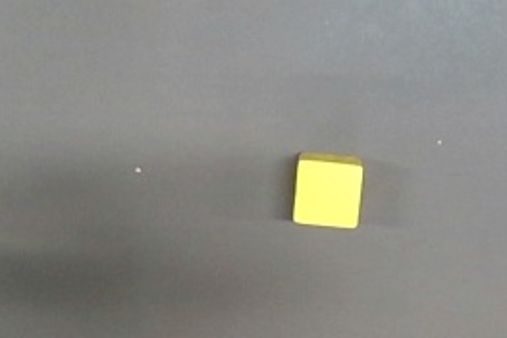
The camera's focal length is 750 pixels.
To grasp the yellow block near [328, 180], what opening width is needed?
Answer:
About 0.048 meters.
